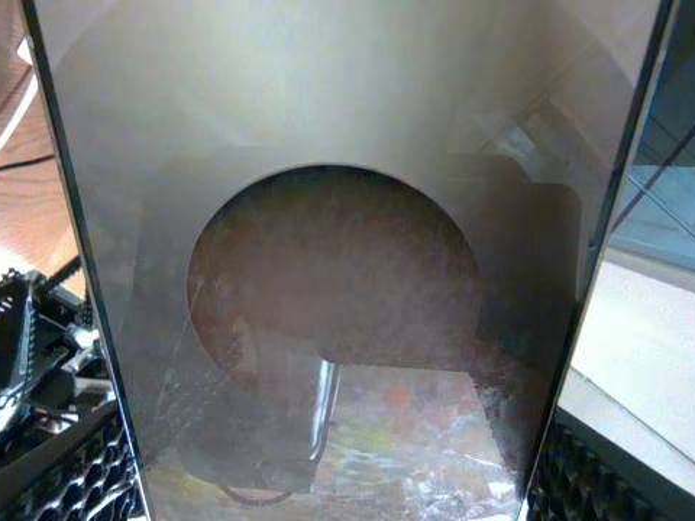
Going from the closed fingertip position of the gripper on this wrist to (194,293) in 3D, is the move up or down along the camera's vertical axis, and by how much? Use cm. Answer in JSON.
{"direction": "up", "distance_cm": 2.8}

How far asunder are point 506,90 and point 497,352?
0.138 ft

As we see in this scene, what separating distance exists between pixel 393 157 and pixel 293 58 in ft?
0.062

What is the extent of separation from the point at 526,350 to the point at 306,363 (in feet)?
0.123

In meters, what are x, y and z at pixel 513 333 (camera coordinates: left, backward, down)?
(-0.027, -0.079, 0.012)

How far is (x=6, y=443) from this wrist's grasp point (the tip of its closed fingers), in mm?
415

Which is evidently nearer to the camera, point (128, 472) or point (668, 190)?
point (128, 472)

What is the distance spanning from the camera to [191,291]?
0.249ft

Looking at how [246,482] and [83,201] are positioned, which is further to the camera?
[246,482]

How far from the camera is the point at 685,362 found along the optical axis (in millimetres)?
1261

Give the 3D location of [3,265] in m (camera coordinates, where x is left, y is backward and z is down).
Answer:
(0.541, -0.718, 0.008)

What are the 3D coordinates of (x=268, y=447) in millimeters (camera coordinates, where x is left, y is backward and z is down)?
(15, -89, 36)

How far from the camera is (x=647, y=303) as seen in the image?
1.480 m

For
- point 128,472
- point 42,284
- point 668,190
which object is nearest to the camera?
point 128,472

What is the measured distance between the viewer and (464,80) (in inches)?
2.46

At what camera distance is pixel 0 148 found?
1.680 feet

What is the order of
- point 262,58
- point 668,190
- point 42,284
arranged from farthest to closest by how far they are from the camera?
point 668,190
point 42,284
point 262,58

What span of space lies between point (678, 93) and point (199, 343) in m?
3.445

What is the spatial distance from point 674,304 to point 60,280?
1.552m

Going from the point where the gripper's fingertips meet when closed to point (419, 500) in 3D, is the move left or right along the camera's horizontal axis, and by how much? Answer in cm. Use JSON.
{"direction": "right", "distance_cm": 1.8}

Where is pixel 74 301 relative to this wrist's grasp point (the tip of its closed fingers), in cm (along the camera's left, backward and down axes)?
(24.5, -32.3, 0.4)

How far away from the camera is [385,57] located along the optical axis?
0.061 meters

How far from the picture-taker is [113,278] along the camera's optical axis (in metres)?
0.074

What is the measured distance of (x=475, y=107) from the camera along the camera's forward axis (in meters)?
0.064

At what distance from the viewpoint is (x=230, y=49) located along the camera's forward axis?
0.200ft

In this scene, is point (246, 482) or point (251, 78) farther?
point (246, 482)
